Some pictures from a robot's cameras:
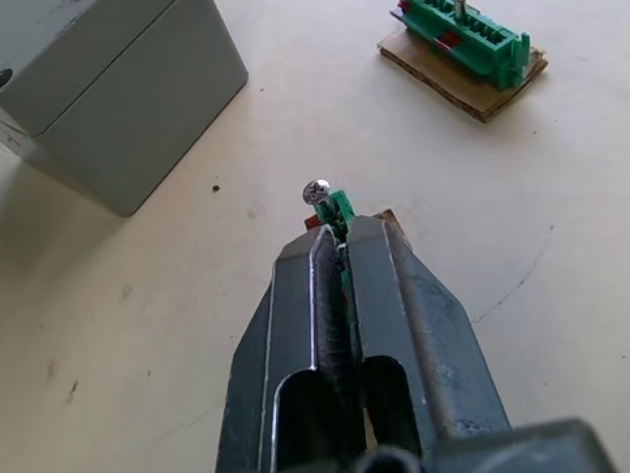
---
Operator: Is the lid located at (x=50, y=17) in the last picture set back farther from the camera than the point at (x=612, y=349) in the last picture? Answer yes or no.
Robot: Yes
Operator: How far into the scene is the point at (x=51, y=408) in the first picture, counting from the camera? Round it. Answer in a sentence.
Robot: The estimated depth of the point at (x=51, y=408) in the first picture from the camera is 0.13m.
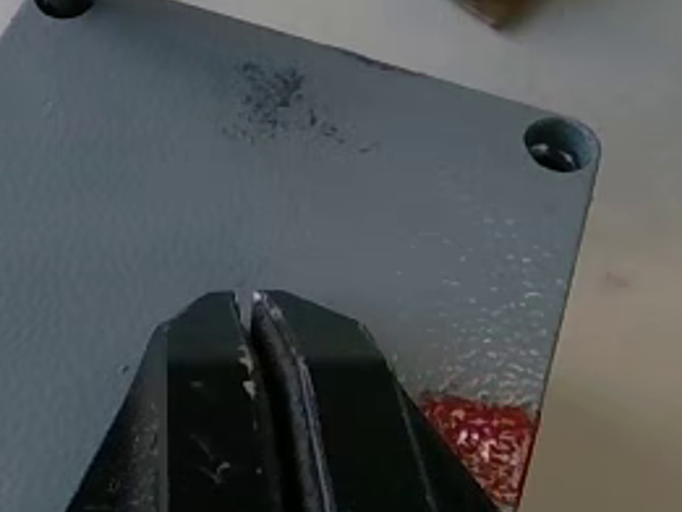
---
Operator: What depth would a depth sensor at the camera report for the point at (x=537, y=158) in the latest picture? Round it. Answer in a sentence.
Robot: The distance between the lens and the point at (x=537, y=158) in the latest picture is 0.13m.
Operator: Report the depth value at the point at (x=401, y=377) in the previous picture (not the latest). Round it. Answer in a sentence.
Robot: From the lens, the point at (x=401, y=377) in the previous picture (not the latest) is about 0.06m away.
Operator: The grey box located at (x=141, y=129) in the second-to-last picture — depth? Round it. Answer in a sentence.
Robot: Measured from the camera, the grey box located at (x=141, y=129) in the second-to-last picture is 0.15m away.
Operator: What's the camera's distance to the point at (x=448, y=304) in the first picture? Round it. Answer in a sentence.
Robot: The point at (x=448, y=304) in the first picture lies at roughly 0.07m from the camera.
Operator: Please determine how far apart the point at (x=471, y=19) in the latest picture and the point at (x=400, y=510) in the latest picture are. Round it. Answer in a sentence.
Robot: From the point at (x=471, y=19) in the latest picture to the point at (x=400, y=510) in the latest picture it is 0.15m.
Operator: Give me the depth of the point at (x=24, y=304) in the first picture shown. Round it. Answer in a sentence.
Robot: Along the camera's viewing axis, the point at (x=24, y=304) in the first picture shown is 0.15m out.
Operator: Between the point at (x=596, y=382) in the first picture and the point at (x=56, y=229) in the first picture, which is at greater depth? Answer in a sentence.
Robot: Of the pair the point at (x=596, y=382) in the first picture and the point at (x=56, y=229) in the first picture, the one farther out is the point at (x=56, y=229) in the first picture.
